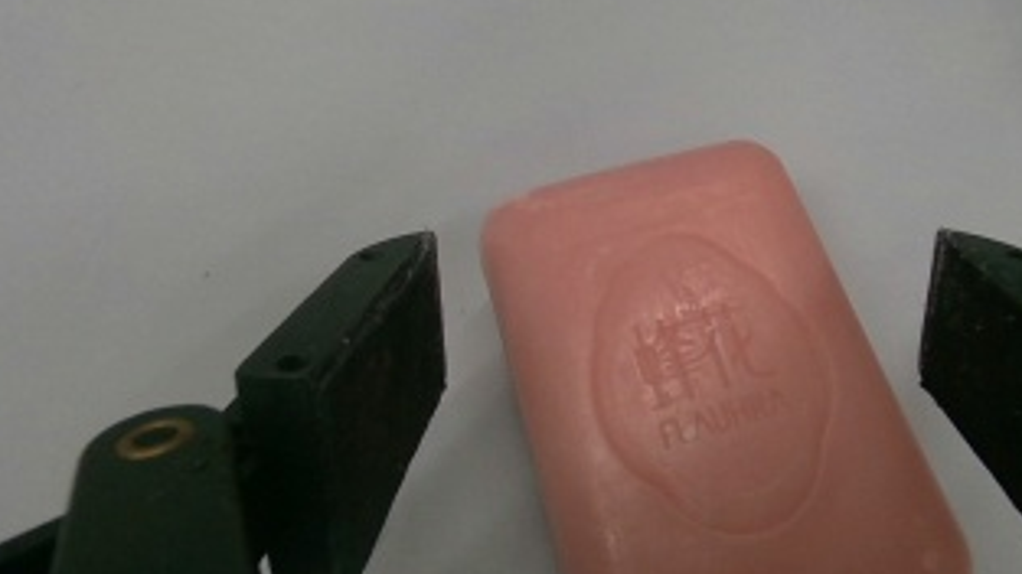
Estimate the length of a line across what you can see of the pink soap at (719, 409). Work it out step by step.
Real size ≈ 5.0 cm
Endpoints: (536, 456), (881, 368)
Size in the image = sqrt((881 - 536)^2 + (456 - 368)^2) = 356 px
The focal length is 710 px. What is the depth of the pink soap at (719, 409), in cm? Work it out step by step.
Depth = focal length * real size / size in the image = 710 * 5.0 / 356 = 10.0 cm
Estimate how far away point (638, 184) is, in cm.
11.5
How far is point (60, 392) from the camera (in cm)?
12.5
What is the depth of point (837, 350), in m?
0.101
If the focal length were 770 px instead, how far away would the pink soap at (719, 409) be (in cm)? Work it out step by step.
Depth = focal length * real size / size in the image = 770 * 5.0 / 356 = 10.8 cm
